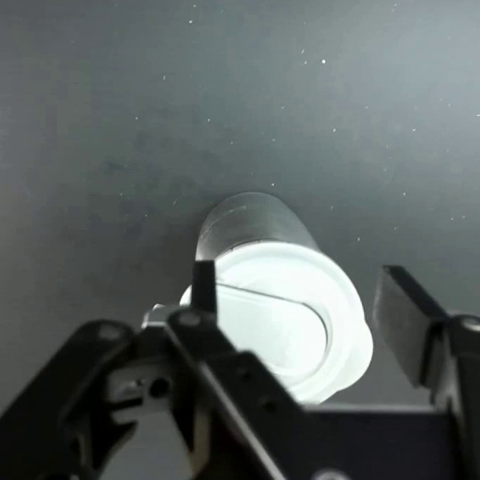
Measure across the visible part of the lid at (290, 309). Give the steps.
True size ≈ 8.9 cm
Opposite edges: (224, 253), (364, 372)
Size in the image = √((364 − 224)² + (372 − 253)²) = 184 px
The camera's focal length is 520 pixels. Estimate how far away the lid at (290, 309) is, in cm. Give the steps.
Distance = focal length × true size / size in the image = 520 × 8.9 / 184 = 25.2 cm
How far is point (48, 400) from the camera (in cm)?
9.4
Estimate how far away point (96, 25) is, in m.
0.455
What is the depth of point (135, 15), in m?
0.452
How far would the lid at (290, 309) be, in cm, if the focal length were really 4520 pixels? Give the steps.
Distance = focal length × true size / size in the image = 4520 × 8.9 / 184 = 218.6 cm
